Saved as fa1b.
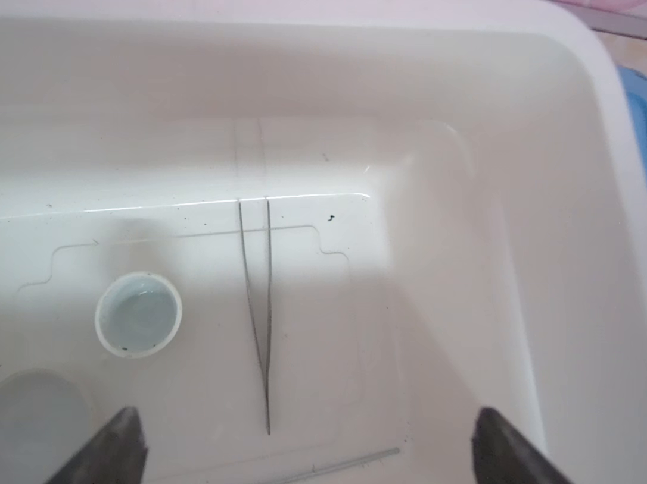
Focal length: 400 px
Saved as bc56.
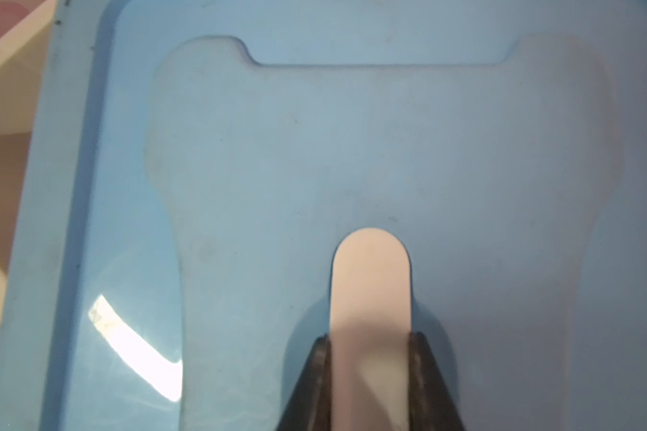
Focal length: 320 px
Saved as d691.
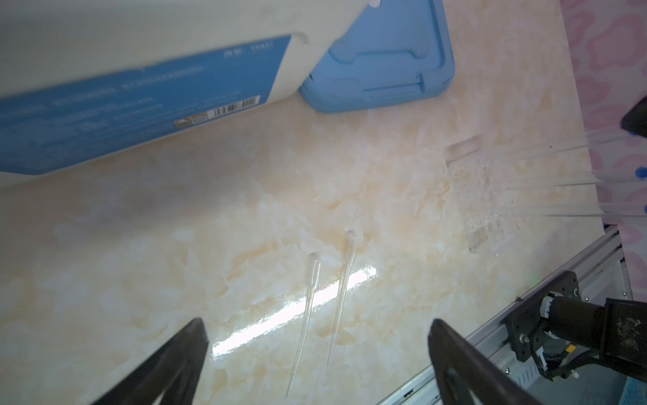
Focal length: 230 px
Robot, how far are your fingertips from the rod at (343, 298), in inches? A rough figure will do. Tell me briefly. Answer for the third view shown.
Around 7 inches, I'd say.
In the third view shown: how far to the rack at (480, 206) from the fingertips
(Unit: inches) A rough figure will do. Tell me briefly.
Roughly 14 inches.
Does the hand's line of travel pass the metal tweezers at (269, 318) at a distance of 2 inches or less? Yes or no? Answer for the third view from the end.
no
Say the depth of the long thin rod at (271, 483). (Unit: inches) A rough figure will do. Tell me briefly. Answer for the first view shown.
Roughly 10 inches.
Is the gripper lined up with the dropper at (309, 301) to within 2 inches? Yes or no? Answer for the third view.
no
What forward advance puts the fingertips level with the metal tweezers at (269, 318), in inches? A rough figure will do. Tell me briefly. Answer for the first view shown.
6 inches.
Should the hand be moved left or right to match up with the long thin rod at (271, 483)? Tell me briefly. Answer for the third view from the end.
Left, judging by the image.
